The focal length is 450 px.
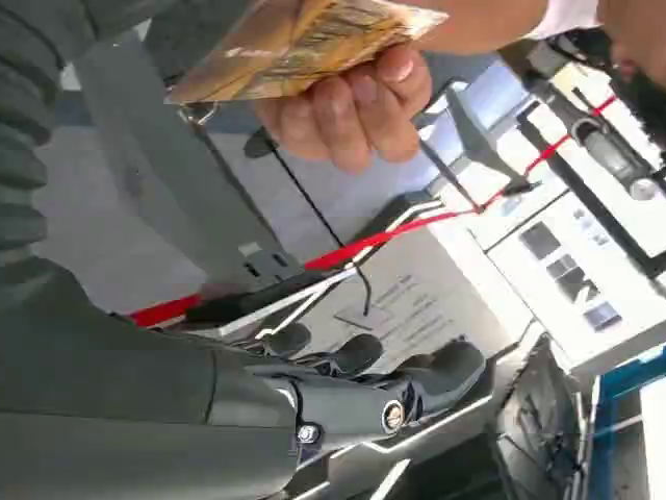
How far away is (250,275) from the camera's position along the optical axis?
3.724 feet

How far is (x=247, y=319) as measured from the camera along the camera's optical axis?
0.995 metres

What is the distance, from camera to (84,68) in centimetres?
127.3

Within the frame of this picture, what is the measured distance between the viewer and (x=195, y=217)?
45.84 inches

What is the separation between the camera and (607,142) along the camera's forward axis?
5.178 feet

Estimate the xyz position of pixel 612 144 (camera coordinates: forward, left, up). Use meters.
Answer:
(1.568, -0.998, 0.378)

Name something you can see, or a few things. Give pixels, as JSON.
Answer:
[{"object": "card", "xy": [296, 43]}]

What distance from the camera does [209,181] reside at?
1.258 m

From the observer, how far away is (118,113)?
122.4cm

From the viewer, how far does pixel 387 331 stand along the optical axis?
549.3 centimetres
